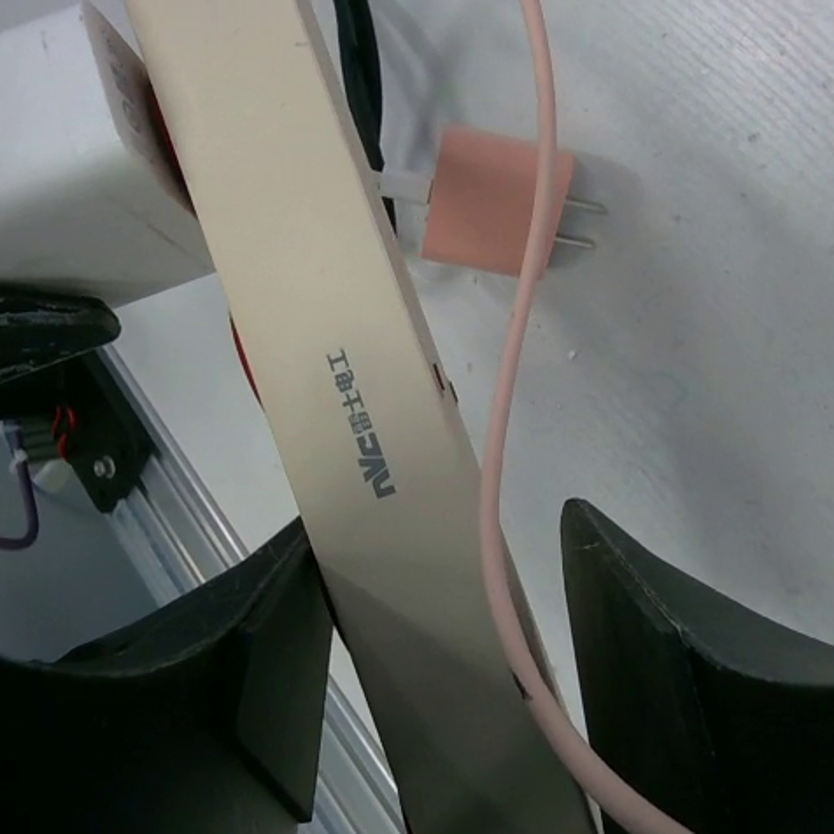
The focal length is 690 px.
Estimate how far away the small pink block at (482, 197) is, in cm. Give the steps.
Actual span ≈ 3.8 cm
Endpoints: (468, 267), (495, 135)
Span in pixels = √((495 − 468)² + (267 − 135)²) = 135 px
Depth = focal length × actual span / span in pixels = 690 × 3.8 / 135 = 19.4 cm
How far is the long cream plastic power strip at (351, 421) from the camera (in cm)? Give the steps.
Actual span ≈ 2.8 cm
Endpoints: (279, 446), (446, 389)
Span in pixels = √((446 − 279)² + (446 − 389)²) = 176 px
Depth = focal length × actual span / span in pixels = 690 × 2.8 / 176 = 11.0 cm
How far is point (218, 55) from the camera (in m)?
0.11
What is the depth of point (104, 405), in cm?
40.6
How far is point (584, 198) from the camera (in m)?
0.23
